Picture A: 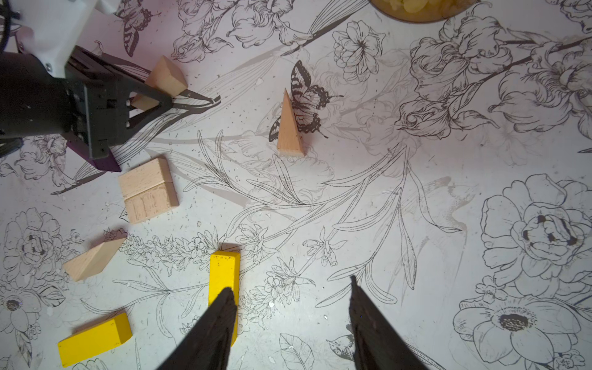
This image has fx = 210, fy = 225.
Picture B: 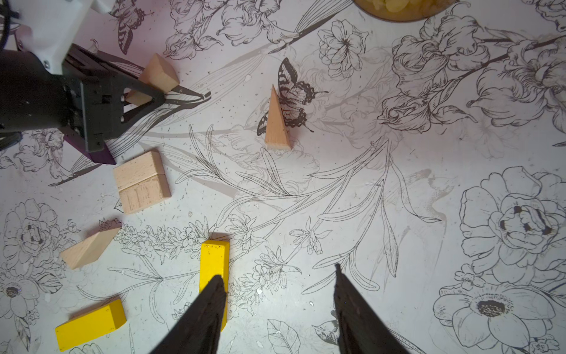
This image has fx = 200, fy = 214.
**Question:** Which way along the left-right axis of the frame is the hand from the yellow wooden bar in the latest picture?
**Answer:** Right

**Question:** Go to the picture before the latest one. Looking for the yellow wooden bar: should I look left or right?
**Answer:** Left

